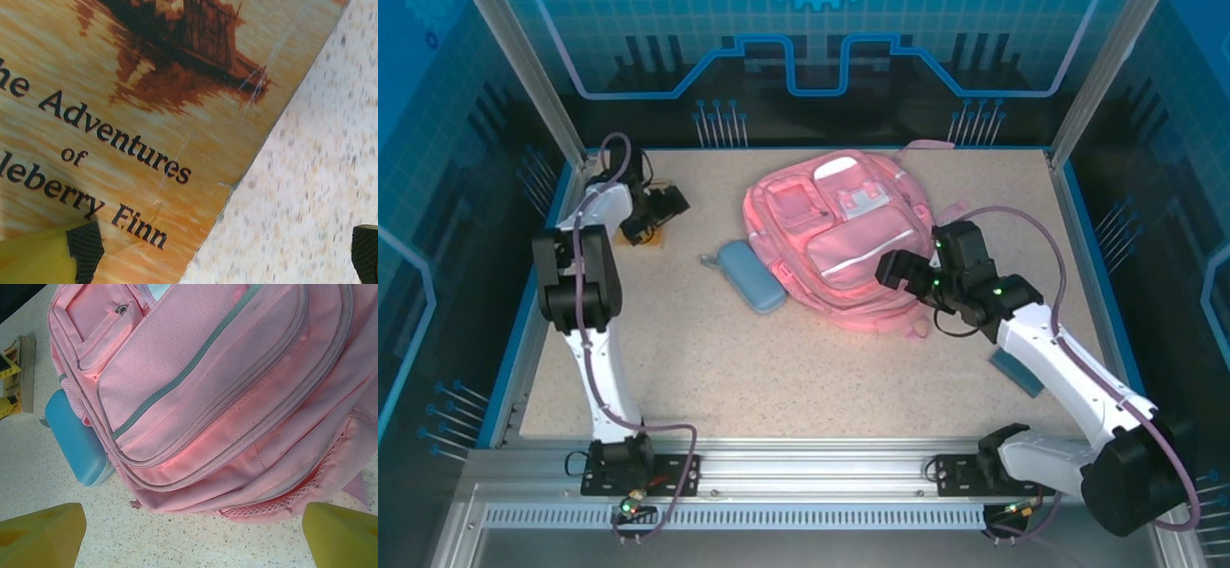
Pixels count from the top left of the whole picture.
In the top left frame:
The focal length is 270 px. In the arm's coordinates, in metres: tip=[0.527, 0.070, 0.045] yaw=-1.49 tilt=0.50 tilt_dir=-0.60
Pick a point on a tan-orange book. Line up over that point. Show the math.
Tan-orange book: pixel (120, 110)
Going straight down, the gripper lands at: (215, 229)
Error right in the image ≈ -0.032 m
Error up in the image ≈ 0.044 m
Image right, in the arm's axes = (cos(yaw), sin(yaw)) = (cos(-1.49), sin(-1.49)) = (0.081, -0.997)
Image up, in the arm's axes = (-sin(yaw), cos(yaw)) = (0.997, 0.081)
Move = error right * image right + error up * image up = -0.032 * (0.081, -0.997) + 0.044 * (0.997, 0.081) = (0.041, 0.035) m
Goal = tip + move = (0.527, 0.070) + (0.041, 0.035) = (0.568, 0.105) m
Length of the move = sqrt(0.041^2 + 0.035^2) = 0.054 m
Lined up to begin with (within 0.02 m)? 0.054 >= 0.02, so no
